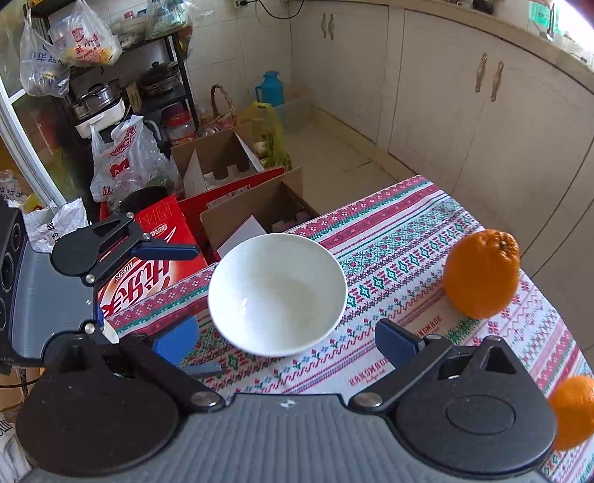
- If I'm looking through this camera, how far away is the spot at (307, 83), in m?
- approximately 1.413 metres
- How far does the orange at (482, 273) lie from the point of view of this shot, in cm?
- approximately 19.1 centimetres
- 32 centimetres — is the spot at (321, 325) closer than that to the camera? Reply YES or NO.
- YES
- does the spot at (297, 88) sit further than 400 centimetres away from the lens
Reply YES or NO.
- NO
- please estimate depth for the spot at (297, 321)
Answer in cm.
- approximately 23.4 centimetres
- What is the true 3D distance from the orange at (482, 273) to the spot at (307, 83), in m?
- approximately 1.602 metres
